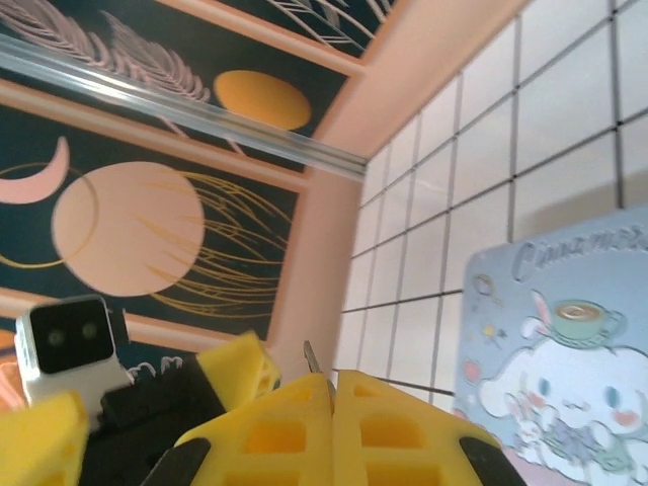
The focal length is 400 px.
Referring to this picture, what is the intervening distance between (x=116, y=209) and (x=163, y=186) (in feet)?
0.298

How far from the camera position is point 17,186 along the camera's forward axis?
2.212ft

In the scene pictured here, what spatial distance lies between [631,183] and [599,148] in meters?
0.043

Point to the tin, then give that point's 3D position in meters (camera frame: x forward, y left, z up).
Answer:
[567,344], at (0.190, -0.117, -0.047)

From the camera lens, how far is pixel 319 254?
814mm

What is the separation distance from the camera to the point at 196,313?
28.41 inches

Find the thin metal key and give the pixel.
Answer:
(311, 355)

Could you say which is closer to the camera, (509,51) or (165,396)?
(165,396)

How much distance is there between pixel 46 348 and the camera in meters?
0.223

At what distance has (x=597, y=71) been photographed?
308 mm

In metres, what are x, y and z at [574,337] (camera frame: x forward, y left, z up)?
(0.187, -0.119, -0.043)

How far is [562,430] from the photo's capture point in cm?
18.2

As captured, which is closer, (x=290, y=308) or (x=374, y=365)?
(x=374, y=365)

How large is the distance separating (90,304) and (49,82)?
26.81 inches

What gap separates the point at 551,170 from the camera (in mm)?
329

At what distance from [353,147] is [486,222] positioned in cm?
48.0

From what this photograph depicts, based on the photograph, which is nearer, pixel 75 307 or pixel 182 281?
pixel 75 307

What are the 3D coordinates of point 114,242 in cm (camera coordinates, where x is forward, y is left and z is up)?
(70.5, 37.0, 0.8)

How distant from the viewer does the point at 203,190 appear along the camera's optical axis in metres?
0.773
